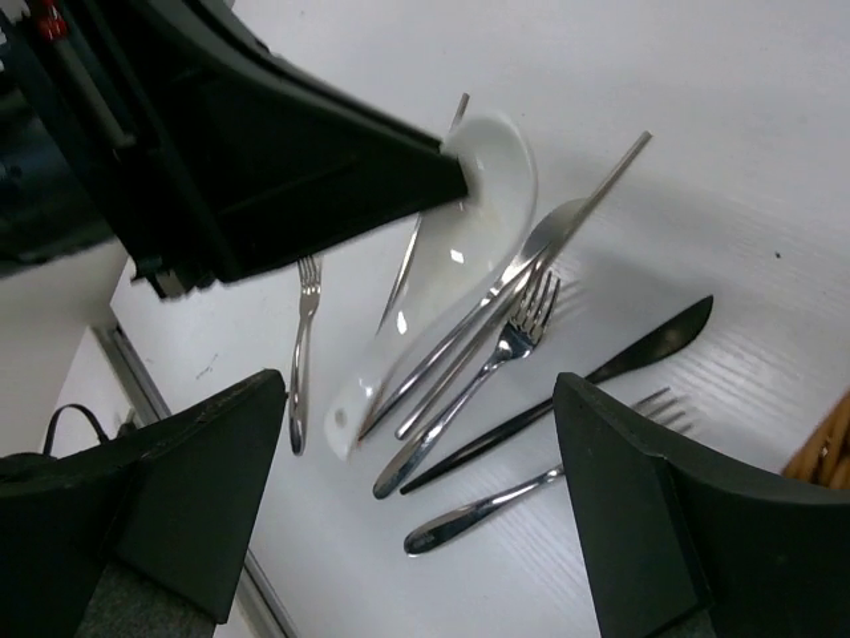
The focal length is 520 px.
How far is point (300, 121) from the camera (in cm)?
15.4
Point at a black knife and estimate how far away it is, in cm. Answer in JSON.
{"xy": [683, 328], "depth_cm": 25.0}
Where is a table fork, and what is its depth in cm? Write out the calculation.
Location: (523, 331)
Endpoints: (398, 486), (559, 281)
Apparent span = √((559 − 398)² + (486 − 281)²) = 261 px
Physical span ≈ 16.5 cm
Distance = focal length × physical span ÷ apparent span = 520 × 16.5 ÷ 261 = 32.9 cm
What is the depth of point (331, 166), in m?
0.160
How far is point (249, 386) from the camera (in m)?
0.126
